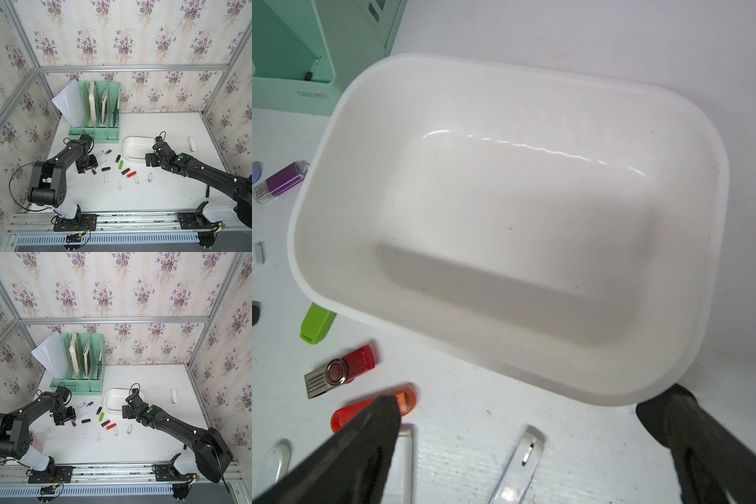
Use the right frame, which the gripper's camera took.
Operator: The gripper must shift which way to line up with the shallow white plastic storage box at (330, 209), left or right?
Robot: Left.
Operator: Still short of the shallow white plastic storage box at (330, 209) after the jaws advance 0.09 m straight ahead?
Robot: Yes.
